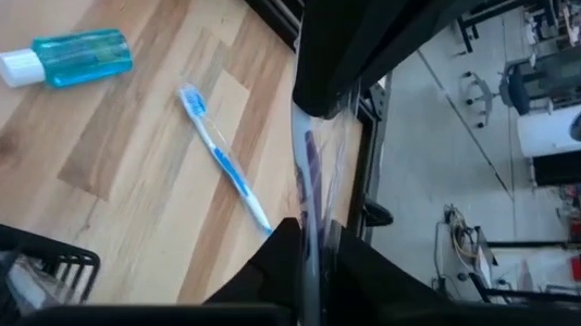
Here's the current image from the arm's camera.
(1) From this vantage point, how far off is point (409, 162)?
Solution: 2.83 meters
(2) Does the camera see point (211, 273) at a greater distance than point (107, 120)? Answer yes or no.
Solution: yes
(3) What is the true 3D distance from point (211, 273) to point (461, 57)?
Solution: 4.73 meters
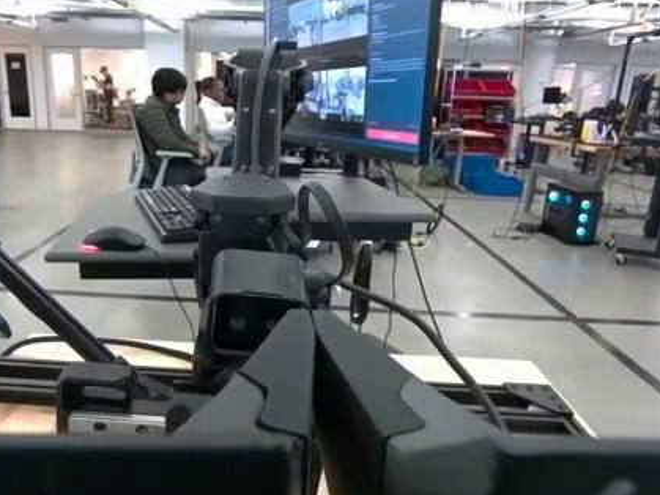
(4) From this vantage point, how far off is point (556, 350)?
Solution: 2.82 meters
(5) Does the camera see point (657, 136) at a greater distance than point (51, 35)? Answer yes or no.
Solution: no
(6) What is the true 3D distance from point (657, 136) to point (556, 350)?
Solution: 2.25 meters
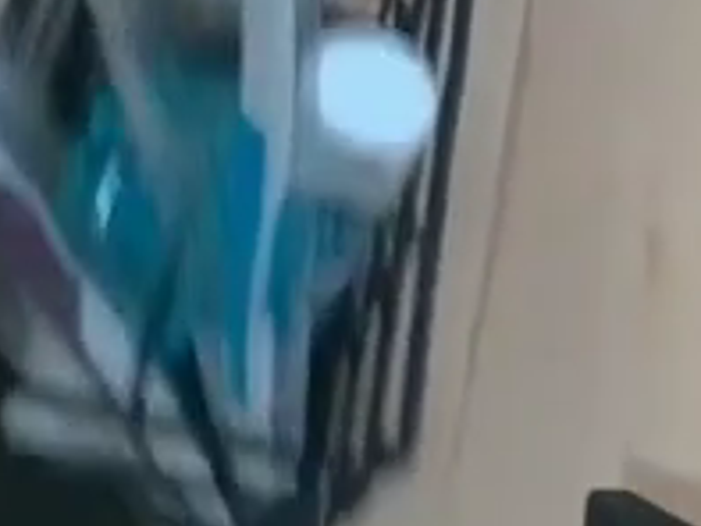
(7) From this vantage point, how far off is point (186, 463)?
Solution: 0.21 meters
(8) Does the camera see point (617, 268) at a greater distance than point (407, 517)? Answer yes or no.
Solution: yes
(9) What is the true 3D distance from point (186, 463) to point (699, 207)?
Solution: 0.18 meters
